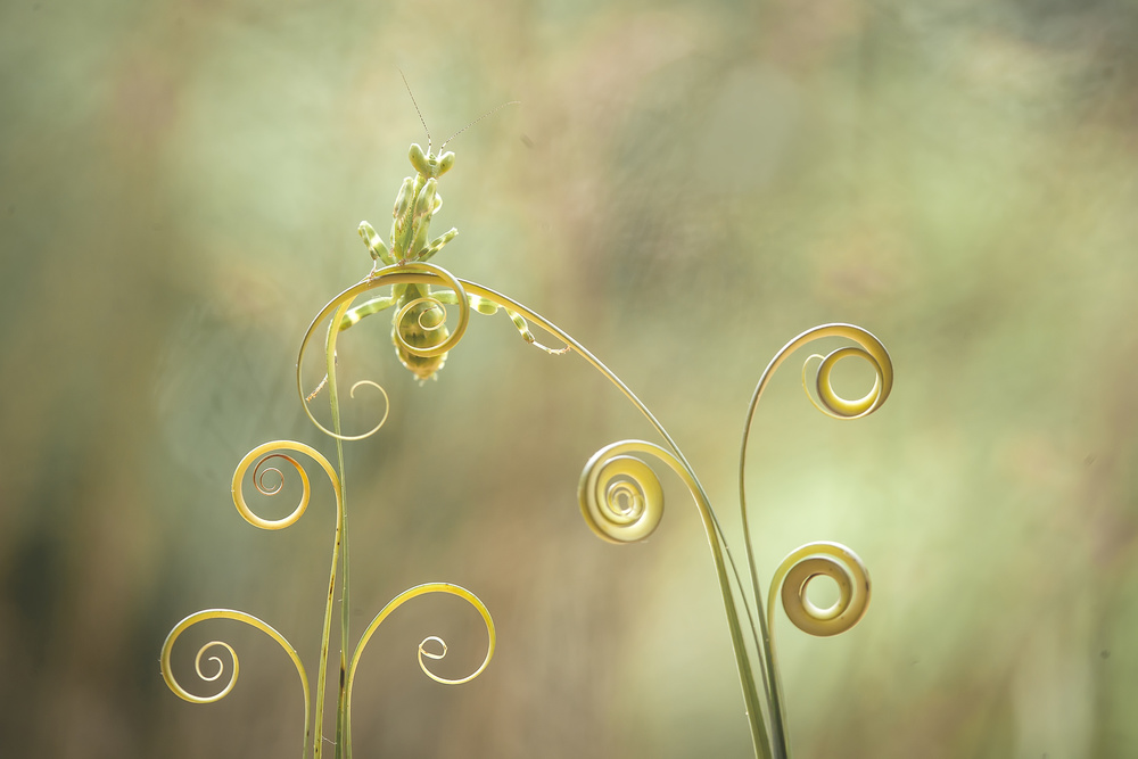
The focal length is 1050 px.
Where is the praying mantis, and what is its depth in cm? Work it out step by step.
Location: (421, 248)
Edge pixels: (405, 77), (421, 382)
Size in pixels = √((421 − 405)² + (382 − 77)²) = 305 px
True size ≈ 3.7 cm
Distance = focal length × true size / size in pixels = 1050 × 3.7 / 305 = 12.7 cm
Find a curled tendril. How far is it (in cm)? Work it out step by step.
Location: (360, 290)
Edge pixels: (301, 395), (448, 272)
Size in pixels = √((448 − 301)² + (395 − 272)²) = 192 px
True size ≈ 2.0 cm
Distance = focal length × true size / size in pixels = 1050 × 2.0 / 192 = 10.9 cm
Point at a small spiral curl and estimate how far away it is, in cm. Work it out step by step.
Location: (429, 638)
Edge pixels: (352, 657), (489, 615)
Size in pixels = √((489 − 352)² + (657 − 615)²) = 143 px
True size ≈ 1.5 cm
Distance = focal length × true size / size in pixels = 1050 × 1.5 / 143 = 11.0 cm
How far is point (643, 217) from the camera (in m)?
0.176
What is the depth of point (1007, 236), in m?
0.160
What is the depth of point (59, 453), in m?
0.166
